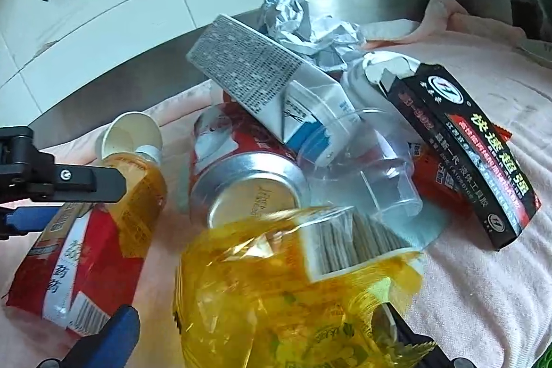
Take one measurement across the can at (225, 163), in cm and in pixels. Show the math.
Actual span ≈ 5.1 cm
Edges: (190, 171), (287, 149)
Apparent span = √((287 - 190)² + (171 - 149)²) = 99 px
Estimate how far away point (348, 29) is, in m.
0.220
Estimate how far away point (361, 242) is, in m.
0.095
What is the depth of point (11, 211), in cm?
14.9
